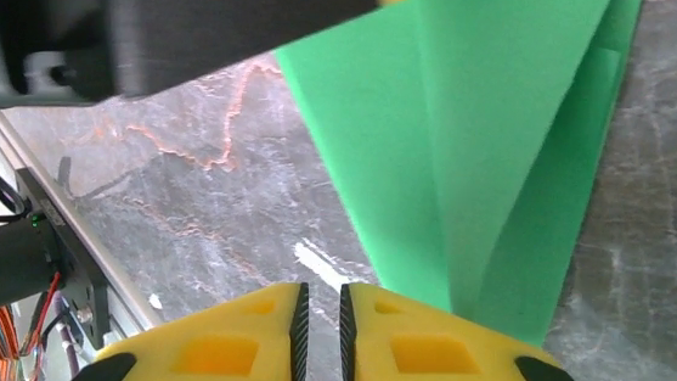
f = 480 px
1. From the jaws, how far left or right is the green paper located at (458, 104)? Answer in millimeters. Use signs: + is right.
+27
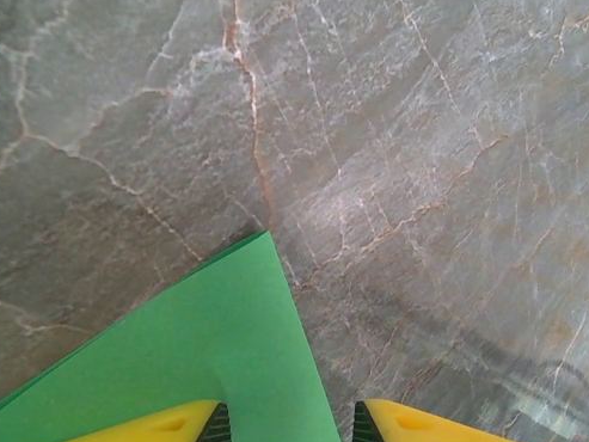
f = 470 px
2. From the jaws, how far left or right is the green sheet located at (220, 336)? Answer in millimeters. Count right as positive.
-12
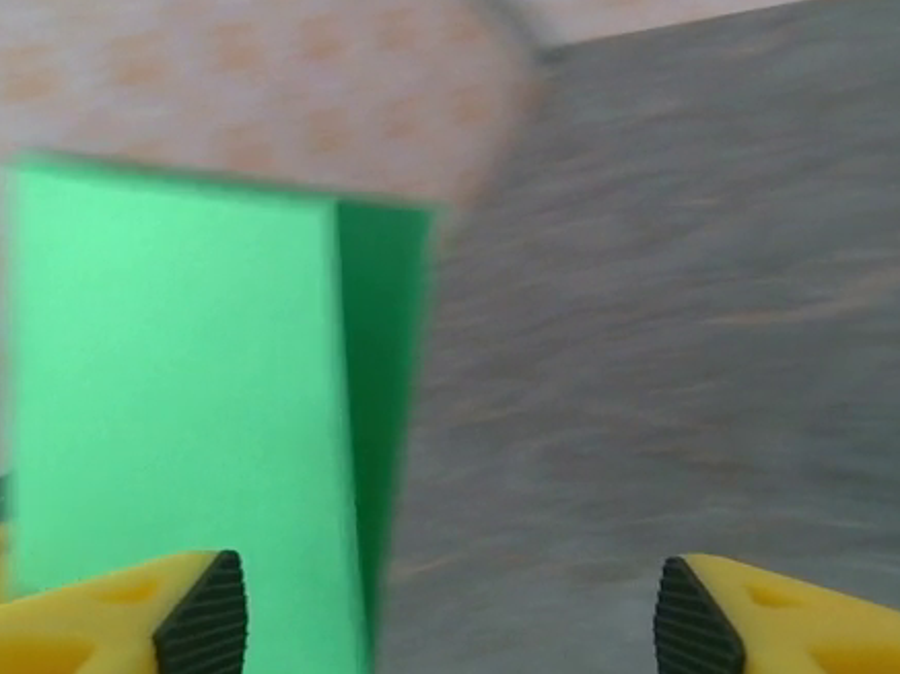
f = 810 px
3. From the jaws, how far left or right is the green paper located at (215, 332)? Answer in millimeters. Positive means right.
-38
